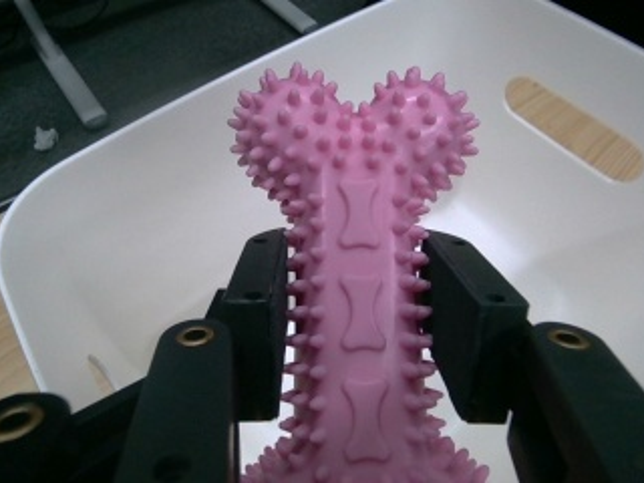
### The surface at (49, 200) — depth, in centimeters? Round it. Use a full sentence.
Relative to the camera, the surface at (49, 200) sits at a depth of 16 centimeters.

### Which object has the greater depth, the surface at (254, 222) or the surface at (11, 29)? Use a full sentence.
From the camera's viewpoint, the farther of the surface at (254, 222) and the surface at (11, 29) is the surface at (11, 29).

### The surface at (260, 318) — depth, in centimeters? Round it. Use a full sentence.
The estimated depth of the surface at (260, 318) from the camera is 7 centimeters.

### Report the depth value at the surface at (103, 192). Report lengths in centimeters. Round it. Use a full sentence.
Measured from the camera, the surface at (103, 192) is 17 centimeters away.

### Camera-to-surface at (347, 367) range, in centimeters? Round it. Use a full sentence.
The camera sees the surface at (347, 367) at a depth of 7 centimeters.

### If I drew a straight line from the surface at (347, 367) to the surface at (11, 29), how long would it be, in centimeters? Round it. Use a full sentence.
Going straight from the surface at (347, 367) to the surface at (11, 29) covers 194 centimeters.

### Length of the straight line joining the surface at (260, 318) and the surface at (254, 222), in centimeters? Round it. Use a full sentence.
The surface at (260, 318) and the surface at (254, 222) are 19 centimeters apart.

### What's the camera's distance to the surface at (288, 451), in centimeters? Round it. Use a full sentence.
In camera coordinates, the surface at (288, 451) has a depth of 7 centimeters.

